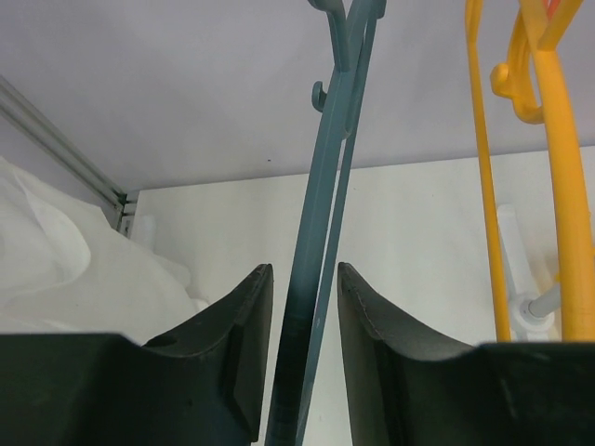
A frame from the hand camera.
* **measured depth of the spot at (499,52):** 483 mm
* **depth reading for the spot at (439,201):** 648 mm
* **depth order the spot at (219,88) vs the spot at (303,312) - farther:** the spot at (219,88)
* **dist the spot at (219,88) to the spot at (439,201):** 416 mm
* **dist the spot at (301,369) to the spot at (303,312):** 18 mm
